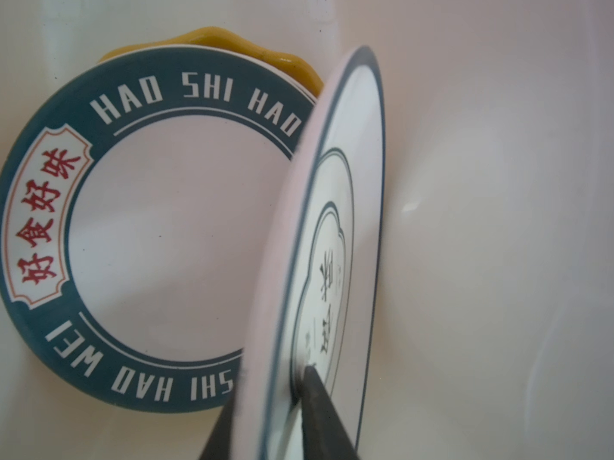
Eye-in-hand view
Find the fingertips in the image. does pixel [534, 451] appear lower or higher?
Lower.
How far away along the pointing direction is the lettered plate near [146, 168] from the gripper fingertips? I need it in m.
0.090 metres.
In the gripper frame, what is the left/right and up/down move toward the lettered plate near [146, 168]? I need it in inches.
2.9 inches left / 1.5 inches up.
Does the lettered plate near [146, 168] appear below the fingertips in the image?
No.
